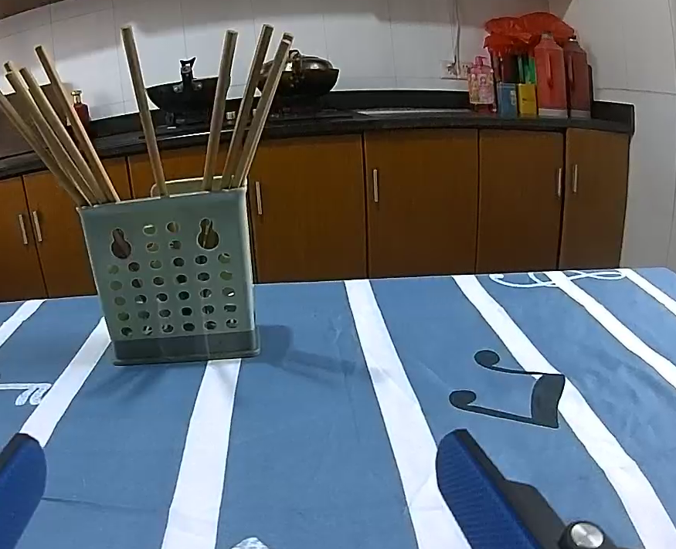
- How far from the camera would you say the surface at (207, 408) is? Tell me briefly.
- About 0.32 m from the camera.
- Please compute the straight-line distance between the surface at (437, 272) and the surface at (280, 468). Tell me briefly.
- The distance is about 1.49 m.
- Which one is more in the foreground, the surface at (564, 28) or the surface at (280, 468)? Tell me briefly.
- The closer one is the surface at (280, 468).
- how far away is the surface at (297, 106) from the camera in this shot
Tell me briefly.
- Depth: 1.69 m.
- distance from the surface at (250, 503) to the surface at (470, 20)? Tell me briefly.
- Close to 2.26 m.
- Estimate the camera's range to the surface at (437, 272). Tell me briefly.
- Somewhere near 1.70 m.
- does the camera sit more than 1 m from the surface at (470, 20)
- Yes.
